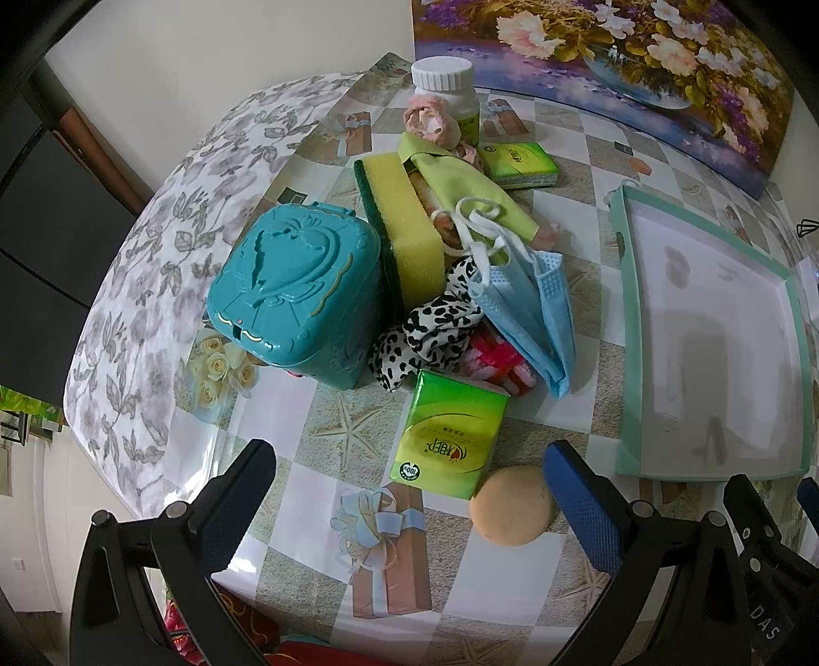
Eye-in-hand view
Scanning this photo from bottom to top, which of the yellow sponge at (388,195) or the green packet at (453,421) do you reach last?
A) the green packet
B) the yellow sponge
B) the yellow sponge
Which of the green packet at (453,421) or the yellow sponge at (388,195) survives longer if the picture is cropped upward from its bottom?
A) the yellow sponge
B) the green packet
A) the yellow sponge
